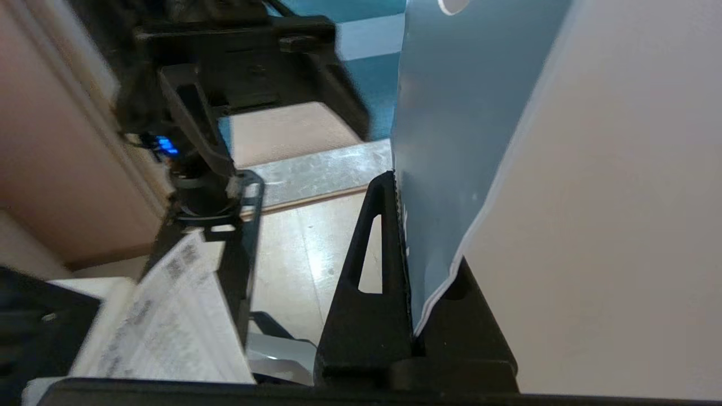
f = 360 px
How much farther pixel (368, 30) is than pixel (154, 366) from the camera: 197.5 cm.
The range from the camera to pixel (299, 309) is 103.8 cm.
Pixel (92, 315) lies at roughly 21.7 cm from the camera.
